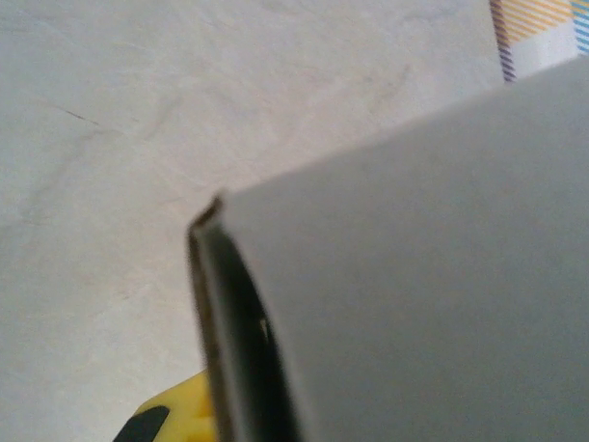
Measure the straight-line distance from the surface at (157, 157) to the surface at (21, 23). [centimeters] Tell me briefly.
10.3 centimetres or so.
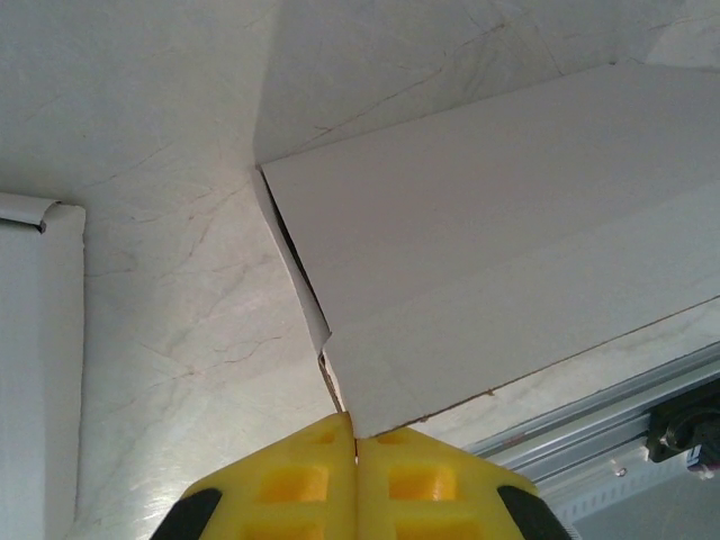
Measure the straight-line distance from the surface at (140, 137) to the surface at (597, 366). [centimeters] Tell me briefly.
34.5 centimetres or so.
